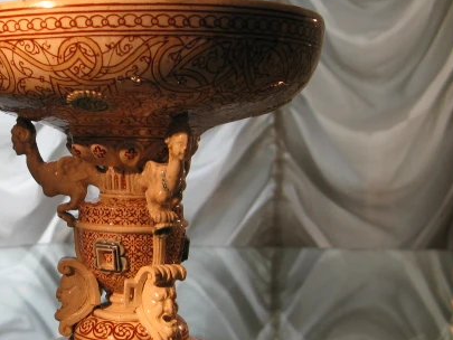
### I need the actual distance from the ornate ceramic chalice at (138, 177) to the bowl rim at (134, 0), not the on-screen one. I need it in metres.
About 0.090 m apart.

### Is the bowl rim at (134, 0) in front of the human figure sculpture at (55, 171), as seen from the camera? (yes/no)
yes

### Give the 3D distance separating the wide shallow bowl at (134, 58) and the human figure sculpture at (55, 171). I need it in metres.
The distance is about 0.093 m.

